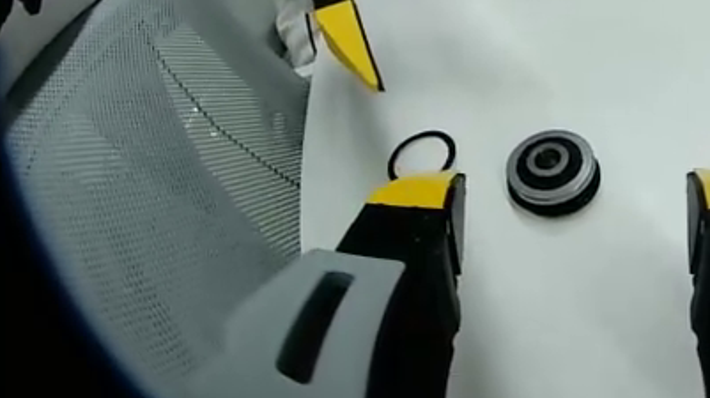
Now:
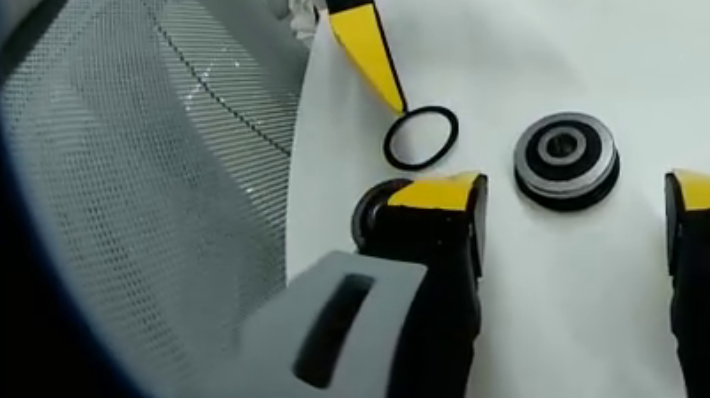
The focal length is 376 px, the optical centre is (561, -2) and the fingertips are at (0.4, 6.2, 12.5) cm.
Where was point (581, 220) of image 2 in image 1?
[568, 224]
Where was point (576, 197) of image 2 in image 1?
[561, 203]
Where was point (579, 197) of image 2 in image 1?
[564, 203]
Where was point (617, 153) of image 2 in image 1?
[597, 164]
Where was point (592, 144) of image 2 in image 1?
[574, 156]
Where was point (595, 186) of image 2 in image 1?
[578, 193]
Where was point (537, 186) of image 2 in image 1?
[527, 195]
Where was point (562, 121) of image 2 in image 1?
[548, 137]
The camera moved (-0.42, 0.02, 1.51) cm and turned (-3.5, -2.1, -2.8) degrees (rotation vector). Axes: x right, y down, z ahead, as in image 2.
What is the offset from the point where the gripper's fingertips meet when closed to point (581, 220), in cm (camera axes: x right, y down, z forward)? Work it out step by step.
Same point in image 1: (568, 224)
Lens distortion: too large to triangulate
Depth by eye ≈ 13.2 cm
Right of the camera ≈ 0.8 cm
Down from the camera ≈ 8.9 cm
Offset = (right, down, depth) - fingertips = (0.8, 8.9, 13.2) - (0.4, 6.2, 12.5) = (0.4, 2.7, 0.7) cm
Between the fingers? no
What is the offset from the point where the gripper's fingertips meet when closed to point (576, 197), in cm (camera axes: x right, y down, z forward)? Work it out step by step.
Same point in image 1: (561, 203)
Lens distortion: too large to triangulate
Depth by eye ≈ 13.1 cm
Right of the camera ≈ 0.6 cm
Down from the camera ≈ 7.7 cm
Offset = (right, down, depth) - fingertips = (0.6, 7.7, 13.1) - (0.4, 6.2, 12.5) = (0.2, 1.5, 0.6) cm
Between the fingers? maybe
